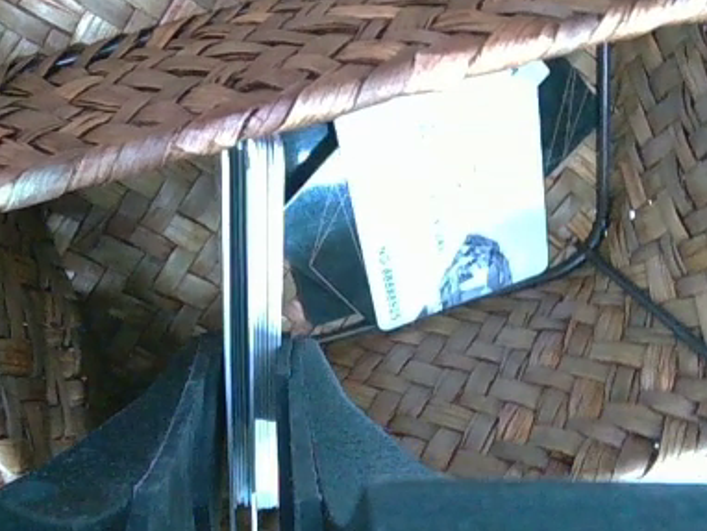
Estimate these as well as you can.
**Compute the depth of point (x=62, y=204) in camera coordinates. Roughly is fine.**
roughly 7 inches

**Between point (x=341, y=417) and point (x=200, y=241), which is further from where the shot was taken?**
point (x=200, y=241)

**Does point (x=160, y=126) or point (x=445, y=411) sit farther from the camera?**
point (x=445, y=411)

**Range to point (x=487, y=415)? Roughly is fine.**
roughly 7 inches

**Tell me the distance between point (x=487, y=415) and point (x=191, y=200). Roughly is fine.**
roughly 4 inches

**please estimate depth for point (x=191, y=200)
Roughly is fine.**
roughly 7 inches

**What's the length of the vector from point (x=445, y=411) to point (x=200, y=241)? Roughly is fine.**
roughly 3 inches

